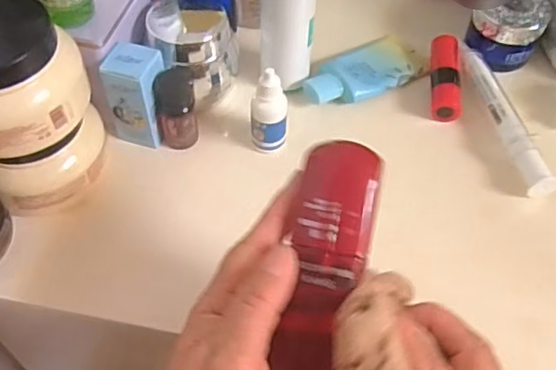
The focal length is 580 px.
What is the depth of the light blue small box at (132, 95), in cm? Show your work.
Opposite edges: (133, 43), (127, 141)
Actual size ≈ 6.9 cm
Size in pixels = √((133 − 127)² + (141 − 43)²) = 98 px
Depth = focal length × actual size ÷ size in pixels = 580 × 6.9 ÷ 98 = 40.8 cm
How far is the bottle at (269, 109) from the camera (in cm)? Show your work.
Opposite edges: (269, 67), (269, 151)
Actual size ≈ 5.7 cm
Size in pixels = 151 − 67 = 84 px
Depth = focal length × actual size ÷ size in pixels = 580 × 5.7 ÷ 84 = 39.4 cm
